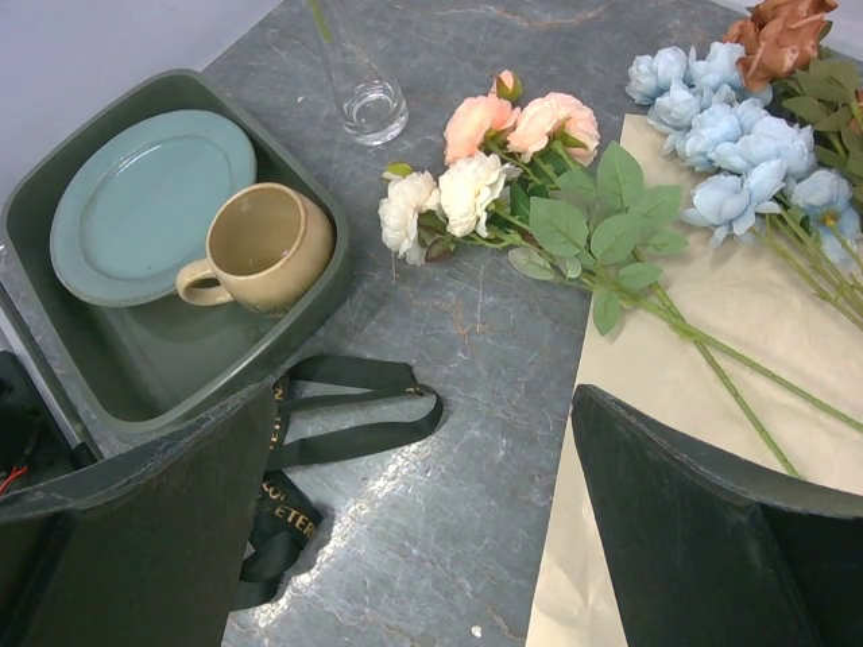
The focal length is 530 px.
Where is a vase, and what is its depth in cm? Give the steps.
Position in the image: (367, 93)
Edges: (328, 78), (380, 58)
Apparent span = √((380 − 328)² + (78 − 58)²) = 56 px
Physical span ≈ 5.3 cm
Depth = focal length × physical span / apparent span = 530 × 5.3 / 56 = 50.2 cm
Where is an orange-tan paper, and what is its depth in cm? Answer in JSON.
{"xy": [732, 290], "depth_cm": 39.5}
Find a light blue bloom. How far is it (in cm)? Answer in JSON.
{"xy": [726, 201], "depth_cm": 36.8}
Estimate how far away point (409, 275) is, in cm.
46.7
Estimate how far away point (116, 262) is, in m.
0.498
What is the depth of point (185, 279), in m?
0.422
